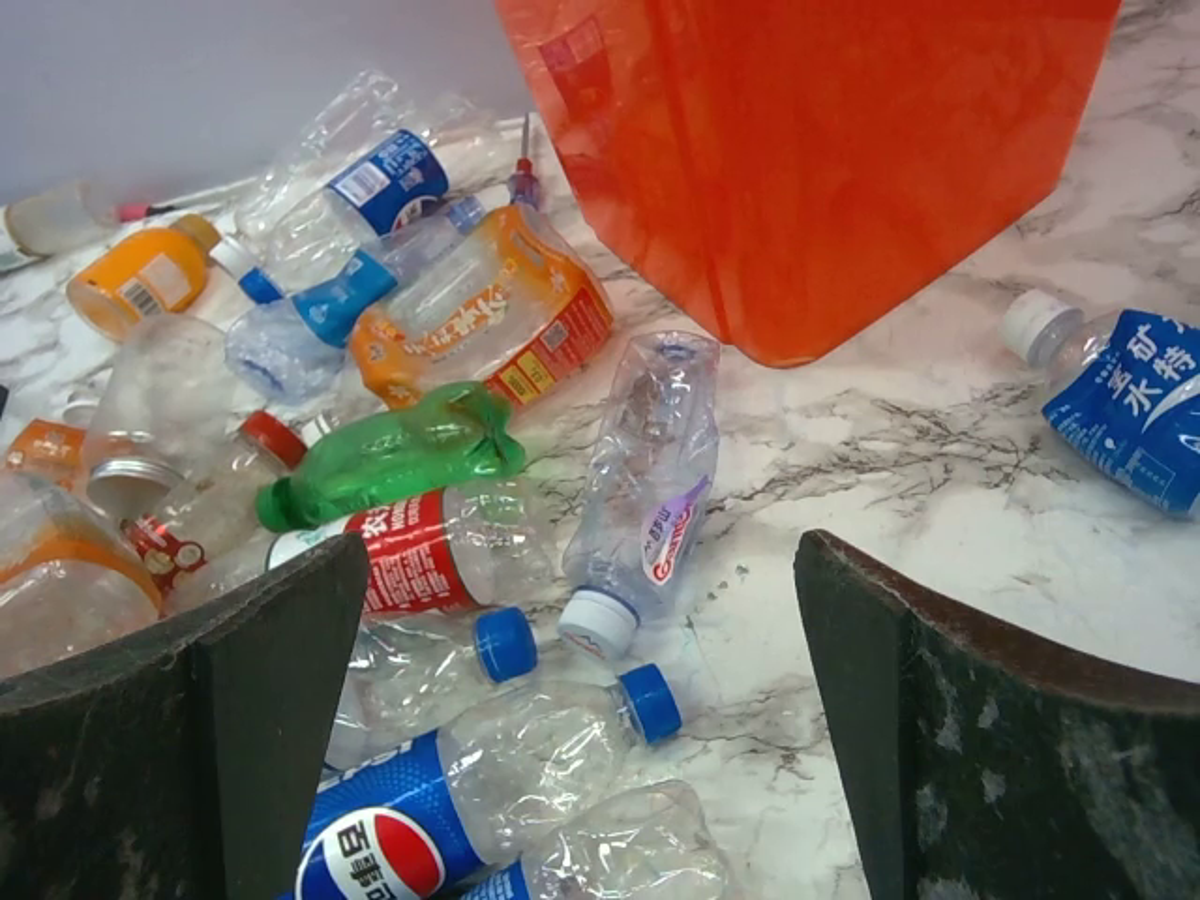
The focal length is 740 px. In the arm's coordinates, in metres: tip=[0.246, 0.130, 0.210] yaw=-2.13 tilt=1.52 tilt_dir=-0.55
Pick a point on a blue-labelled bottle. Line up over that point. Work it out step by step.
Blue-labelled bottle: pixel (1135, 404)
Where the gripper would land: (727, 780)
Offset right in the image ≈ 0.186 m
Offset up in the image ≈ 0.118 m
Image right, in the arm's axes = (cos(yaw), sin(yaw)) = (cos(-2.13), sin(-2.13)) = (-0.531, -0.848)
Image up, in the arm's axes = (-sin(yaw), cos(yaw)) = (0.848, -0.531)
Move = offset right × image right + offset up × image up = 0.186 × (-0.531, -0.848) + 0.118 × (0.848, -0.531) = (0.001, -0.220) m
Target = tip + move = (0.246, 0.130) + (0.001, -0.220) = (0.247, -0.090) m
Distance to move = √(0.001² + (-0.220)²) = 0.220 m
Lined up before moving (within 0.02 m)? 0.220 ≥ 0.02, so no
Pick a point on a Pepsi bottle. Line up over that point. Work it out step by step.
Pepsi bottle: pixel (469, 797)
Where the gripper would land: (727, 780)
Offset right in the image ≈ -0.090 m
Offset up in the image ≈ -0.010 m
Image right, in the arm's axes = (cos(yaw), sin(yaw)) = (cos(-2.13), sin(-2.13)) = (-0.531, -0.848)
Image up, in the arm's axes = (-sin(yaw), cos(yaw)) = (0.848, -0.531)
Move = offset right × image right + offset up × image up = -0.090 × (-0.531, -0.848) + (-0.010) × (0.848, -0.531) = (0.039, 0.082) m
Target = tip + move = (0.246, 0.130) + (0.039, 0.082) = (0.285, 0.212) m
Distance to move = √(0.039² + 0.082²) = 0.091 m
Lined up before moving (within 0.02 m)? 0.091 ≥ 0.02, so no
